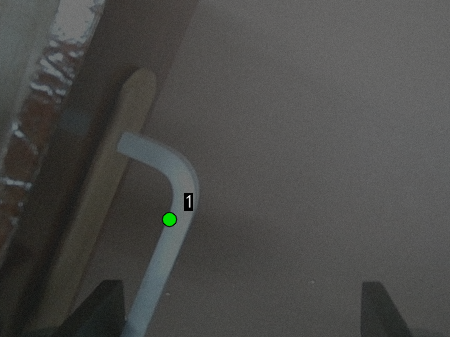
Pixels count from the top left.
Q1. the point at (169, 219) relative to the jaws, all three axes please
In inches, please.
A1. 0.8 inches to the left / 1.7 inches up / 1.4 inches back.

